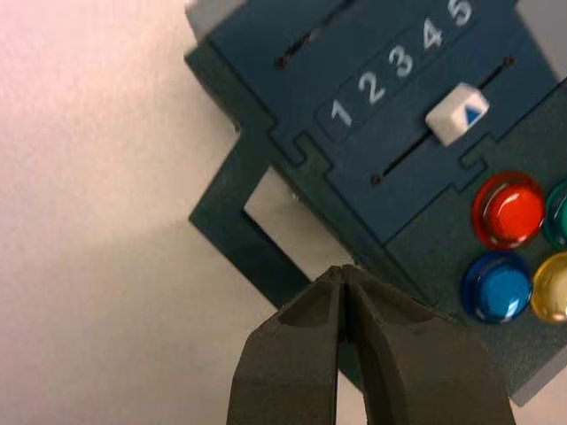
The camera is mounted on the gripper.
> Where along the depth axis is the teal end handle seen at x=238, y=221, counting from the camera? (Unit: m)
Roughly 0.142 m
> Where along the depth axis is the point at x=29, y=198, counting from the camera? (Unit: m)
Roughly 0.219 m
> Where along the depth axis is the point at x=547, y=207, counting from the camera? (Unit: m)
Roughly 0.153 m
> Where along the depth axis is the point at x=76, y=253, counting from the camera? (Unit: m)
Roughly 0.226 m
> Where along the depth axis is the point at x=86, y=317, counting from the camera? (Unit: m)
Roughly 0.232 m
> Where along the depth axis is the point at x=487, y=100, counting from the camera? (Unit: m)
Roughly 0.145 m
